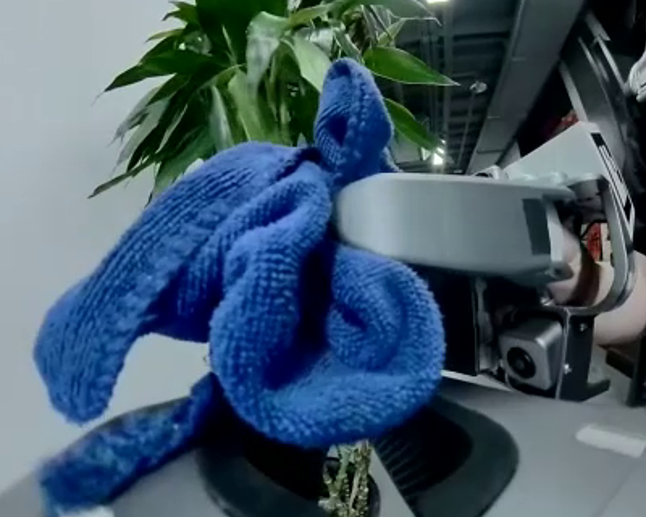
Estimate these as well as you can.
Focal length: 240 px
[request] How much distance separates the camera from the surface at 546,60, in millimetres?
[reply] 1418 millimetres
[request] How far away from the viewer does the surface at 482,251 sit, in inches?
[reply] 2.9 inches
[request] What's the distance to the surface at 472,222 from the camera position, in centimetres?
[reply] 7.4 centimetres
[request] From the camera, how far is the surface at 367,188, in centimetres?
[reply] 7.8 centimetres
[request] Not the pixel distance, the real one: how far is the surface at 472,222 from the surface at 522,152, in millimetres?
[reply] 4877 millimetres
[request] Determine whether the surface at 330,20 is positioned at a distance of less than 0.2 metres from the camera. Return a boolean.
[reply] false
